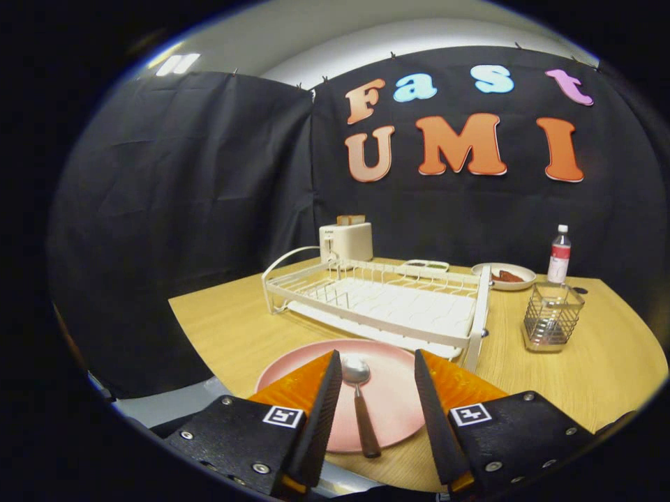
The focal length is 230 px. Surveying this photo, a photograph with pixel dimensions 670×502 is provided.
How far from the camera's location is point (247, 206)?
986 mm

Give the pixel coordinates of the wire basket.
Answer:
(552, 316)

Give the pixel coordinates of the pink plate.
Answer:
(390, 411)

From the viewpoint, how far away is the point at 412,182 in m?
0.824

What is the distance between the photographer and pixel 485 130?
577 mm

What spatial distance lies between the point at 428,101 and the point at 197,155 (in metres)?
1.001

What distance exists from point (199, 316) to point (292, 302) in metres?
0.227

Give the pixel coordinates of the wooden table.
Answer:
(236, 328)

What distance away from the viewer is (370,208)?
980 millimetres

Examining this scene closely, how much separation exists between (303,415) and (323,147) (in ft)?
4.158

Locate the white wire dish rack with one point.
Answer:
(383, 299)

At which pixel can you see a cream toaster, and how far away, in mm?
(345,241), 691 mm

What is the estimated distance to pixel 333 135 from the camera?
3.469ft

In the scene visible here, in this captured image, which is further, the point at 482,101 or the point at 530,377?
the point at 482,101

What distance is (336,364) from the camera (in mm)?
129

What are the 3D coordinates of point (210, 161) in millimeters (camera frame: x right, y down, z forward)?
(-569, -447, 825)

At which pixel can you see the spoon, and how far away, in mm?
[361,408], 176 mm

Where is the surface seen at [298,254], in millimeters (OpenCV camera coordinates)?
(-187, 21, 1151)

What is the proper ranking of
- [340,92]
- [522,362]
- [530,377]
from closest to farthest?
1. [530,377]
2. [522,362]
3. [340,92]

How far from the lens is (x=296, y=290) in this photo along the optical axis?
51.7cm

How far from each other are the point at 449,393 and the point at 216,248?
1.023 meters

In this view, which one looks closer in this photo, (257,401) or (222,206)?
(257,401)

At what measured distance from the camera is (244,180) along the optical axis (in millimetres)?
955
